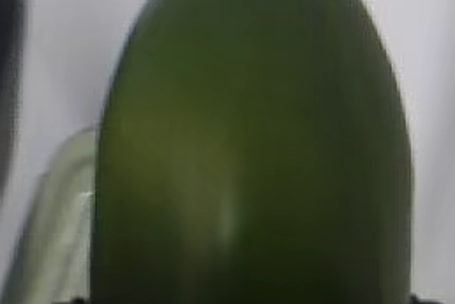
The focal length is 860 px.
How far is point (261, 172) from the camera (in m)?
0.09
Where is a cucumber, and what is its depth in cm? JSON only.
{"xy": [254, 174], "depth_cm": 9.2}
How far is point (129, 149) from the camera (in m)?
0.10
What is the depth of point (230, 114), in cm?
9.2
